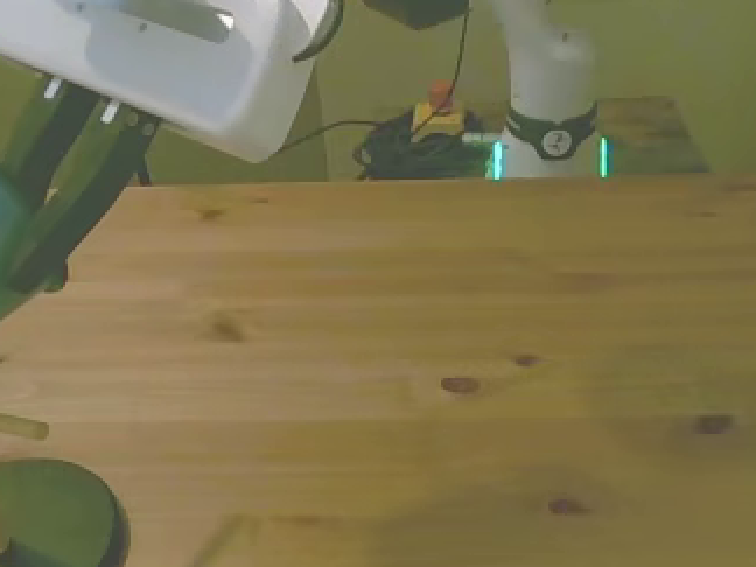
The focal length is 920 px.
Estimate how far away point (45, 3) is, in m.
0.45
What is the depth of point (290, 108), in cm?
40.7
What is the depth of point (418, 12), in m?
0.53
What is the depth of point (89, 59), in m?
0.43
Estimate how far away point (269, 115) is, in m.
0.40
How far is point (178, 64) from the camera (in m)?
0.41
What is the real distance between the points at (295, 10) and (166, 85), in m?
0.07
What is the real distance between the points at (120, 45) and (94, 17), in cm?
2.5
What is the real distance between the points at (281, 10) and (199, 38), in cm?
4.1
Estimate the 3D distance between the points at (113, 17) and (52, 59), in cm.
3.8
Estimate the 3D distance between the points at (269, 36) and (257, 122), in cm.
3.7
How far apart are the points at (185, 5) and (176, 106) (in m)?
0.05
